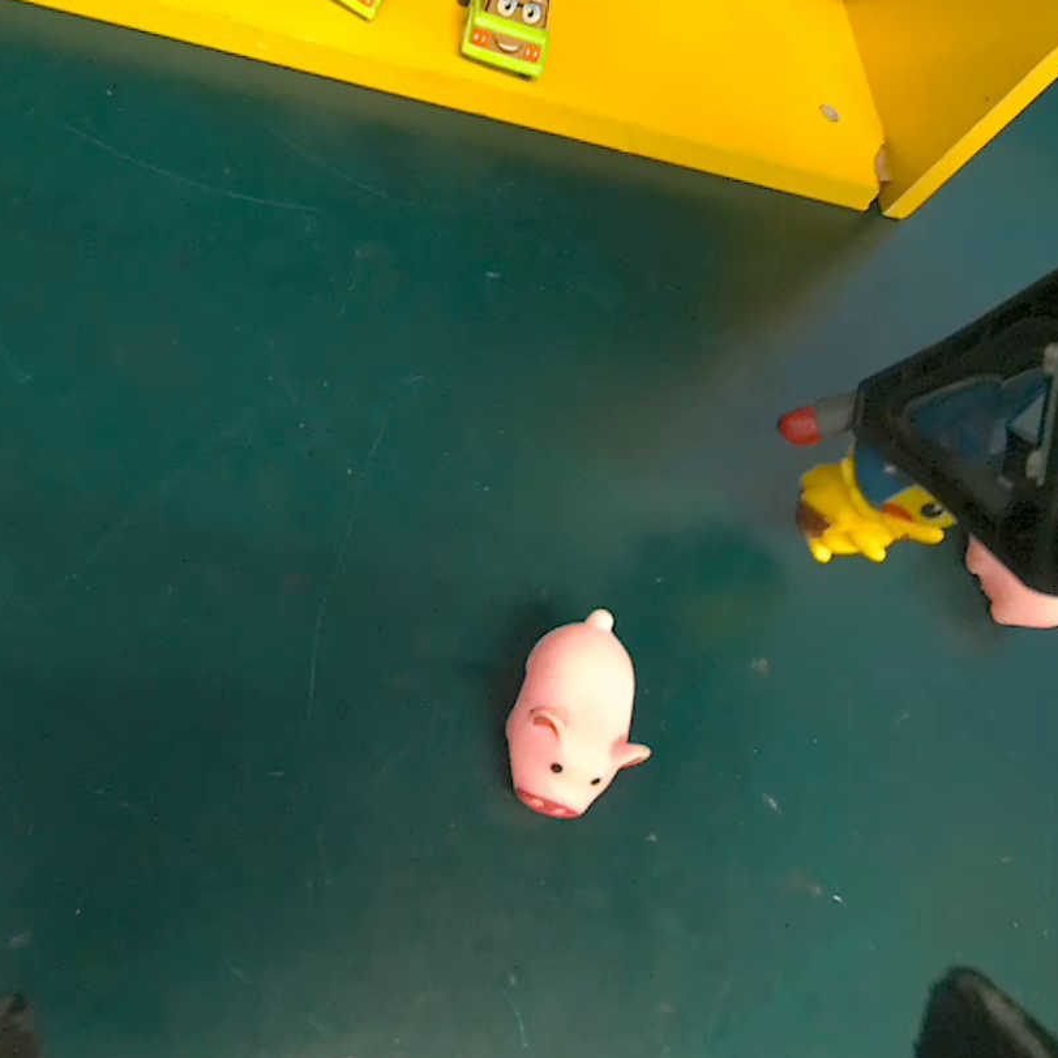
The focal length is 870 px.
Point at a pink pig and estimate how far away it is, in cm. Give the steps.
Pixel: (566, 728)
Opposite edges: (507, 730), (632, 703)
Apparent size = sqrt((632 - 507)**2 + (730 - 703)**2) = 128 px
Physical size ~ 3.3 cm
Depth = focal length * physical size / apparent size = 870 * 3.3 / 128 = 22.4 cm
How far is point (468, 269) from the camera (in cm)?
28.6
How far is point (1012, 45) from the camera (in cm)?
32.1
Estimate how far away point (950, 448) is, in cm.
21.1
